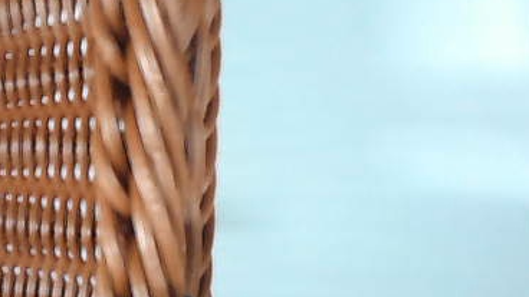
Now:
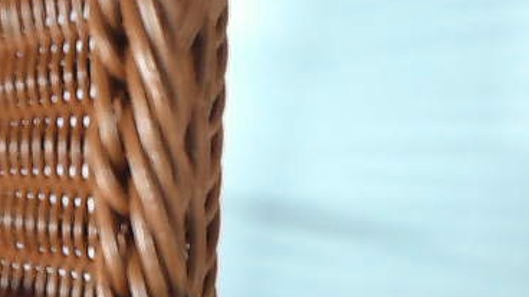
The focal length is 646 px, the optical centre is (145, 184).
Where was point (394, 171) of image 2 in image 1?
hidden
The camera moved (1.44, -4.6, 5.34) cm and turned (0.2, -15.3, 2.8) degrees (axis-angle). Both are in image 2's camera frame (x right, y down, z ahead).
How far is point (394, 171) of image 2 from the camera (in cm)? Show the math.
Same point in image 1: hidden, so can't triangulate
Depth ≈ 29.0 cm
